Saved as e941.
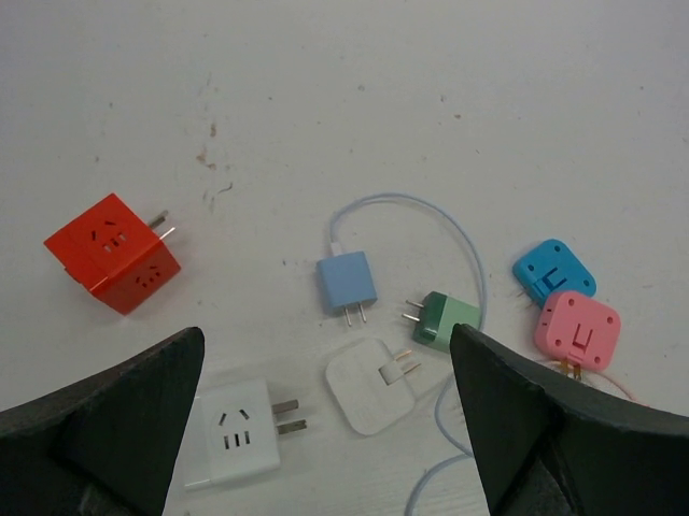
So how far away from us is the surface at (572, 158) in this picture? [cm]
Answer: Roughly 44.9 cm
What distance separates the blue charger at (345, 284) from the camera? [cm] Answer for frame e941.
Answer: Roughly 33.9 cm
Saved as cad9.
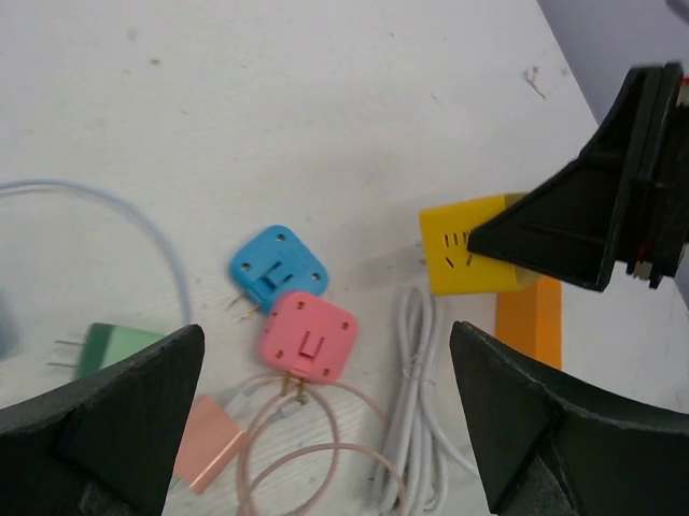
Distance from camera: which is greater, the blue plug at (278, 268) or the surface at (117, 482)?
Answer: The blue plug at (278, 268)
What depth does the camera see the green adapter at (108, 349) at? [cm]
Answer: Roughly 24.1 cm
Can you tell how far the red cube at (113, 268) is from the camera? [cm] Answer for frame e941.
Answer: Roughly 28.9 cm
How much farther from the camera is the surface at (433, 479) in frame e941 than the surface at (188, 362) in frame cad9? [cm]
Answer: 18.5 cm
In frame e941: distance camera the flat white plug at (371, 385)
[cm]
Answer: Roughly 32.4 cm
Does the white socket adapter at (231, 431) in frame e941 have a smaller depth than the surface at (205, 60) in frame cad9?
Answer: Yes
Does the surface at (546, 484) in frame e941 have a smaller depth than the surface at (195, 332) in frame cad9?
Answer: Yes
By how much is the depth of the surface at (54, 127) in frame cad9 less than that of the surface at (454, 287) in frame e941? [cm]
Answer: 9.1 cm
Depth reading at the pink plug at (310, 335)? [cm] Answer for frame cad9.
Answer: Roughly 29.1 cm
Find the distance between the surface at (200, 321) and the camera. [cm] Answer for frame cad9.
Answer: Roughly 29.1 cm
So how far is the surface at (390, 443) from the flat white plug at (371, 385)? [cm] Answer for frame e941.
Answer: Roughly 4.8 cm
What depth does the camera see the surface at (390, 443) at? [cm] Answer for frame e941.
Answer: Roughly 32.4 cm
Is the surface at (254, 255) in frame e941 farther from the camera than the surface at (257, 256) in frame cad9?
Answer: Yes
